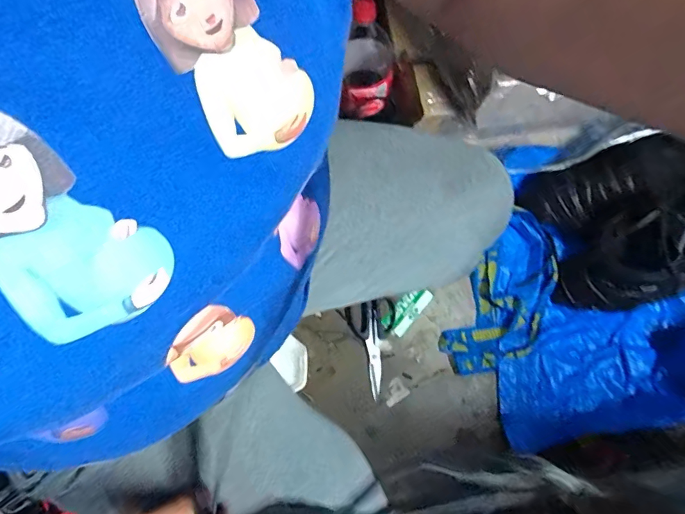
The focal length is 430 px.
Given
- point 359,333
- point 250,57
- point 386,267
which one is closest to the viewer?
point 250,57

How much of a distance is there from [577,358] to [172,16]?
0.83 meters

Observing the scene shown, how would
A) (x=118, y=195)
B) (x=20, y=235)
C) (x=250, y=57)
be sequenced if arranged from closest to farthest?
(x=20, y=235)
(x=118, y=195)
(x=250, y=57)

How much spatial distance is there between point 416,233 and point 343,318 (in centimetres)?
38.7

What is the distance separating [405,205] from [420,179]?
29 mm

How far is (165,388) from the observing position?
234mm

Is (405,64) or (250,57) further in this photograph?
(405,64)

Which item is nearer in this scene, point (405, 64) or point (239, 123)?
point (239, 123)

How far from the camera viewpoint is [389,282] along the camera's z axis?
45.1 cm

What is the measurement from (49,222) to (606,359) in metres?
0.88

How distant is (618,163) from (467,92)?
1.042 feet

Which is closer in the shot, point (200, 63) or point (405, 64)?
point (200, 63)

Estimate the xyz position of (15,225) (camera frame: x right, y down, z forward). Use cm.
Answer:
(-10.2, -1.0, 12.5)

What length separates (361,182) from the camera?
417mm

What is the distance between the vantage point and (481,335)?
796 mm

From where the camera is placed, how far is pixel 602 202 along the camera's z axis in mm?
775

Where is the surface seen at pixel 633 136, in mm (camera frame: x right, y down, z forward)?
(362, -151, 583)

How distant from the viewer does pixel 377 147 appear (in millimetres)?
427

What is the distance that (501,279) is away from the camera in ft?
2.69

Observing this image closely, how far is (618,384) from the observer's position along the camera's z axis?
781 mm

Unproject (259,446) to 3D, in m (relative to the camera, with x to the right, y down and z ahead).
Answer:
(-0.068, 0.155, 0.349)

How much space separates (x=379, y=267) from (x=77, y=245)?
1.073 ft

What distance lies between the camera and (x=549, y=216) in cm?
81.1
